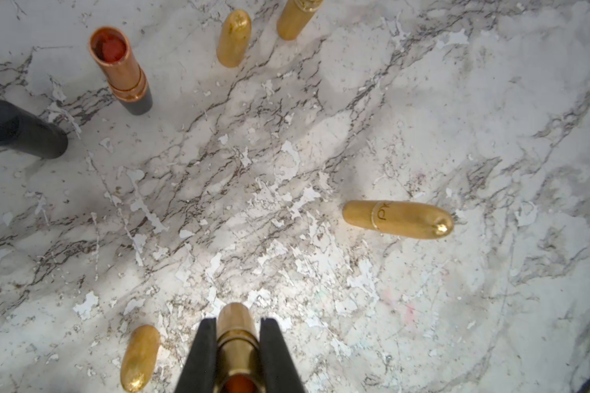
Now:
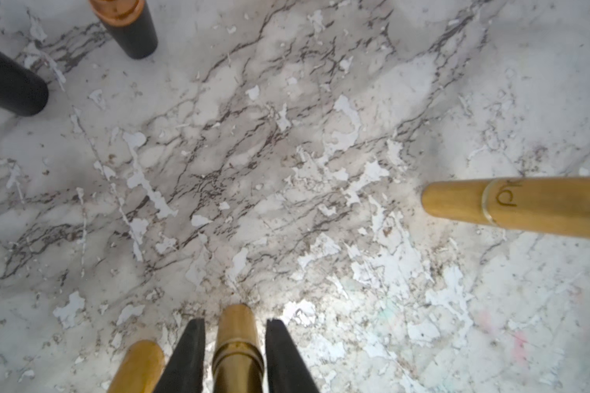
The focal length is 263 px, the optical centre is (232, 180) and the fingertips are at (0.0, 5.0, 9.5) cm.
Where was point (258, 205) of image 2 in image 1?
[228, 221]
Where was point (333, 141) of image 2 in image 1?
[281, 173]
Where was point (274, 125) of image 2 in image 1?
[239, 162]
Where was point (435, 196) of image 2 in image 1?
[350, 211]
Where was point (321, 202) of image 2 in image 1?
[274, 217]
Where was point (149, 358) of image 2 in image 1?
[150, 339]
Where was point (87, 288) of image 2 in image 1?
[100, 288]
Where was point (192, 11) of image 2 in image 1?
[178, 80]
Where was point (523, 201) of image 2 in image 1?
[390, 217]
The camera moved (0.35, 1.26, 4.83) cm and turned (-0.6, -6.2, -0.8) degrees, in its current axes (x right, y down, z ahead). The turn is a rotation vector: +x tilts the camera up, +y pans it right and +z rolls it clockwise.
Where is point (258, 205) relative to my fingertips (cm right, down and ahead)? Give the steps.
In image 1: (228, 221)
Lens distortion: small, but non-square pixels can throw off triangulation
Depth ≈ 13.1 cm
Right of the camera = (x - centre x) * depth / focal length = (258 - 232) * 13.1 / 263 = 1.3 cm
Down from the camera = (y - centre y) * depth / focal length = (205 - 180) * 13.1 / 263 = 1.2 cm
From the fingertips = (right, down, depth) - fingertips = (1.3, 1.2, 13.1) - (0.0, 5.0, 9.5) = (1.3, -3.8, 3.6) cm
Would the fingertips close on that exact spot? no
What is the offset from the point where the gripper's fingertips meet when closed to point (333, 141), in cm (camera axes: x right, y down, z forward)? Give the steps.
In image 1: (281, 173)
Lens distortion: small
Without the rotation = (281, 173) rotated by (0.6, 6.2, 0.8) degrees = (311, 171)
Parallax in y = 171 - 141 = 30 px
Pixels from centre = 171 - 180 = -9 px
Depth = (focal length * move down - pixels from centre * move ahead) / parallax = (263 * 1.26 - (-9) * 4.83) / 30 = (331.38 - (-43.47)) / 30 = 374.85 / 30 = 12.5 cm
Right of the camera = (x - centre x) * depth / focal length = (333 - 232) * 12.5 / 263 = 4.8 cm
Down from the camera = (y - centre y) * depth / focal length = (141 - 180) * 12.5 / 263 = -1.9 cm
From the fingertips = (right, down, depth) - fingertips = (4.8, -1.9, 12.5) - (0.0, 5.0, 9.5) = (4.8, -6.9, 3.0) cm
Would the fingertips close on that exact spot? no
